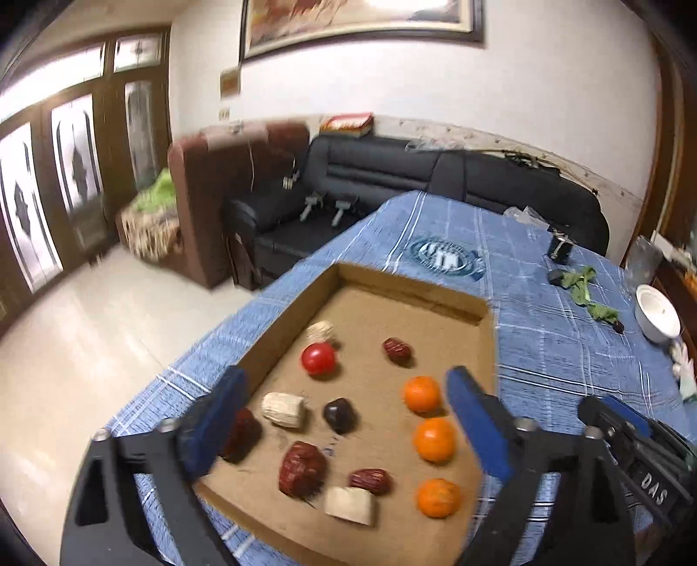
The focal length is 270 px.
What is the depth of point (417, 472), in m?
0.170
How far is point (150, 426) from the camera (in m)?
0.171
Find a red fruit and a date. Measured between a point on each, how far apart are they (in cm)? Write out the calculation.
Red fruit: at (318, 358), depth ≈ 23.4 cm
Date: at (376, 480), depth ≈ 15.3 cm
Difference in the image plane ≈ 8.6 cm
Depth difference = 23.4 − 15.3 = 8.1 cm
Straight-line distance = √(difference in the image plane² + depth difference²) = √(8.6² + 8.1²) = 11.8 cm
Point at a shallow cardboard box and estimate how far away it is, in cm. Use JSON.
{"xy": [448, 327], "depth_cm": 30.5}
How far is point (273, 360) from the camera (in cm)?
25.2
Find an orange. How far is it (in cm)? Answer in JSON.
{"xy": [436, 496], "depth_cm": 13.4}
